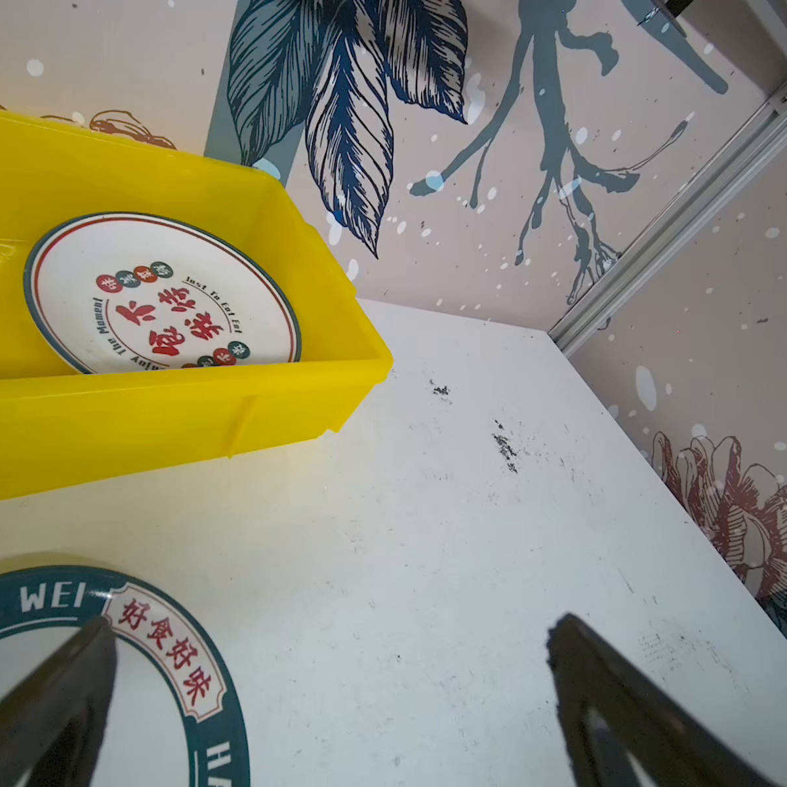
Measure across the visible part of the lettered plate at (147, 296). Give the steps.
Physical span: about 19.3 cm
Opposite edges: (27, 297), (275, 283)
Span in the image = sqrt((275 - 27)^2 + (297 - 283)^2) = 248 px
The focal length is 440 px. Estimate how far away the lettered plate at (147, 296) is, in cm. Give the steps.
Depth = focal length * physical span / span in the image = 440 * 19.3 / 248 = 34.2 cm
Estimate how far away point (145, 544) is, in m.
0.265
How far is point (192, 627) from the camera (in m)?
0.232
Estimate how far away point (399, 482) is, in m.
0.388
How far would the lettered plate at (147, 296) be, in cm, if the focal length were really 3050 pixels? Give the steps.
Depth = focal length * physical span / span in the image = 3050 * 19.3 / 248 = 237.4 cm
